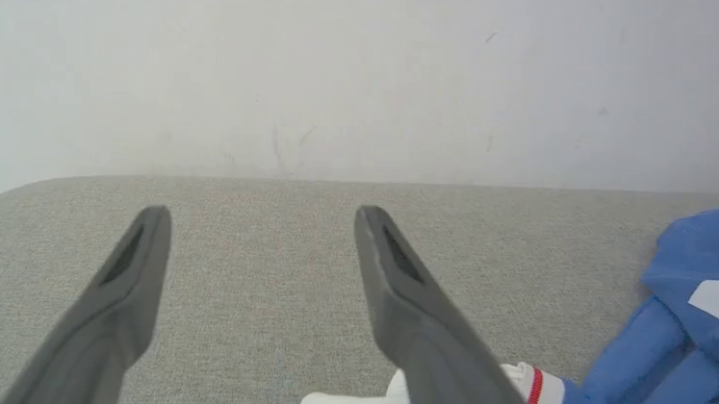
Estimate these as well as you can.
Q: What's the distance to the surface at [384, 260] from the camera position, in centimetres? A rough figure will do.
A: 9
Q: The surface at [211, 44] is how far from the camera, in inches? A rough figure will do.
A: 21
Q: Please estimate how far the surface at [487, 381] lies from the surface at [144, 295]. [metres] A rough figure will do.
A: 0.06
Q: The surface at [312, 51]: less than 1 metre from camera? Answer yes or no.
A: yes
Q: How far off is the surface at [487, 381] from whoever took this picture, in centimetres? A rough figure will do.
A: 7
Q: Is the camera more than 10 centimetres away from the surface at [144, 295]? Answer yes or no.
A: no
